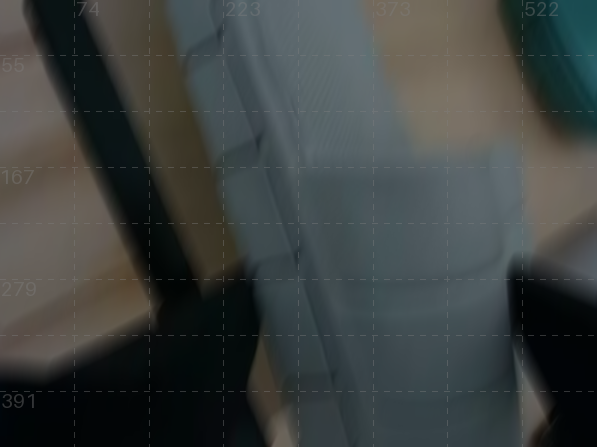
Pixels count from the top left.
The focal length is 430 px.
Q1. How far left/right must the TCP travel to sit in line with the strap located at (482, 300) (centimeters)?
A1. 1.8 cm right

